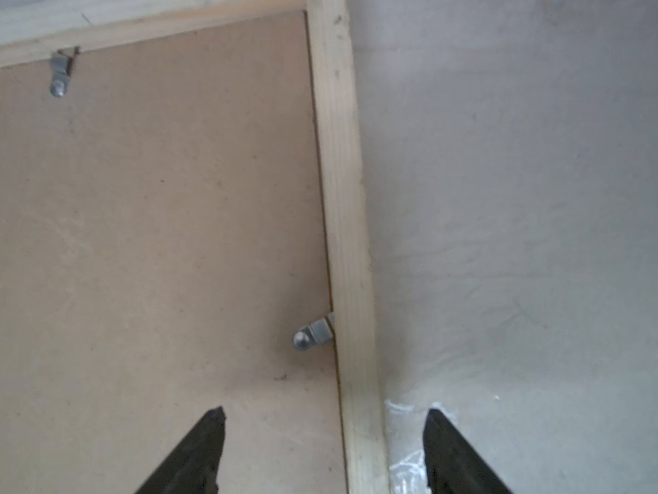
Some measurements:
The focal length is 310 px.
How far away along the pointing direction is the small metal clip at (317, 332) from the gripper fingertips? 40 millimetres
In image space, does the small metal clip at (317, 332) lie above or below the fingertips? above
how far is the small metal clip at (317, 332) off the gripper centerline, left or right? left by 1 millimetre
